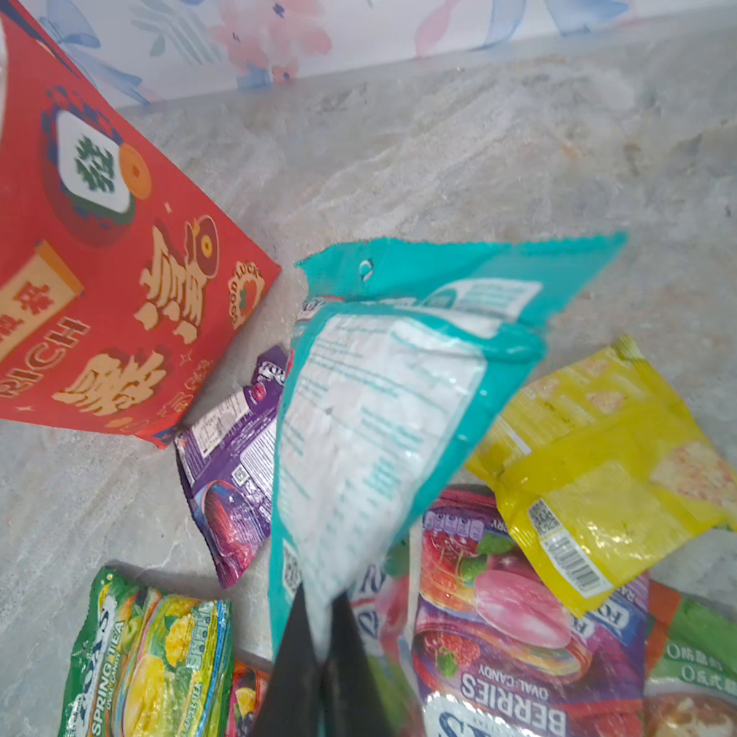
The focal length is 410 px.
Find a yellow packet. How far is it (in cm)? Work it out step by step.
Pixel: (610, 479)
Endpoints: (525, 553), (700, 430)
Span in the image = √((700 - 525)² + (553 - 430)²) = 214 px
Real span ≈ 11.7 cm
Distance from the camera = focal length · real span / span in the image = 410 · 11.7 / 214 = 22.4 cm
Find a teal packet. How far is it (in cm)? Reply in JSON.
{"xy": [422, 320], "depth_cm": 7.7}
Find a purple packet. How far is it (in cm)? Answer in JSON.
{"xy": [225, 449], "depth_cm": 33.1}
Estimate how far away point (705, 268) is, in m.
0.287
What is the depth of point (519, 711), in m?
0.224
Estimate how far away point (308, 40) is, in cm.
46.7
